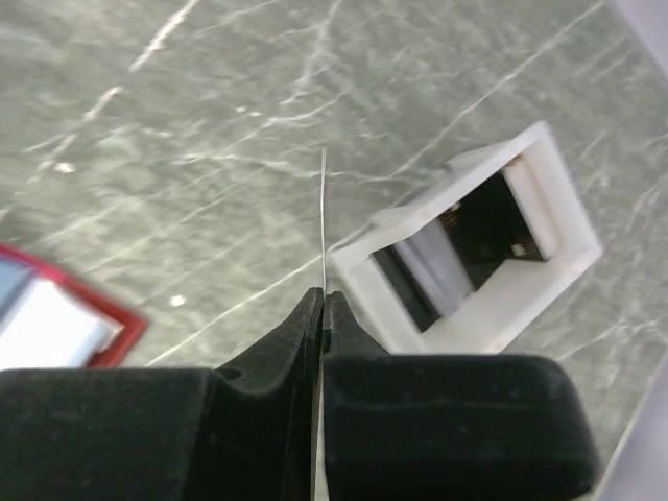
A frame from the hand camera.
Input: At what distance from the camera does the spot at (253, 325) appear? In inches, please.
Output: 12.2 inches
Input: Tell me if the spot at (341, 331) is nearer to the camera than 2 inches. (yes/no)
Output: no
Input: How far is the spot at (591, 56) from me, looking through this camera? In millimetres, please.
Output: 421 millimetres
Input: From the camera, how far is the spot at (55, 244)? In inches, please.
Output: 10.3 inches
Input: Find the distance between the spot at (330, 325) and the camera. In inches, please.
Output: 4.2 inches
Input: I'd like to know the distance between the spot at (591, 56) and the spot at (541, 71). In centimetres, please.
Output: 7.2 centimetres
